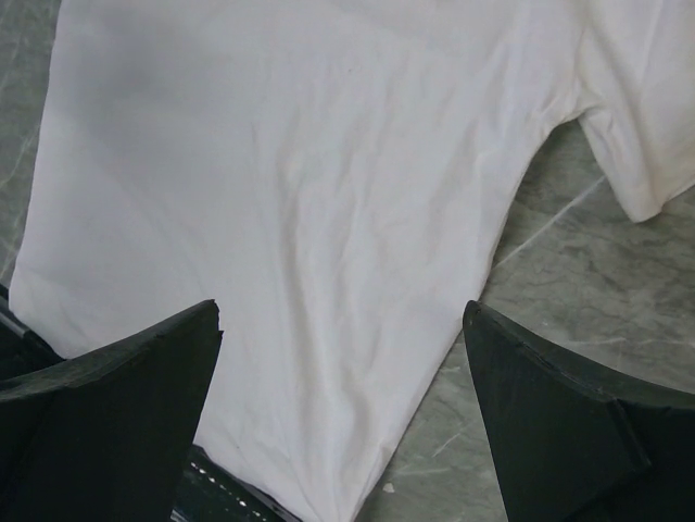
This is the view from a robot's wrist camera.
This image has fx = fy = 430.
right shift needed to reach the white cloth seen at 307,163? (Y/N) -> N.
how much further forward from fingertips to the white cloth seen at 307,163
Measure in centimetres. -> Around 18.3cm forward.
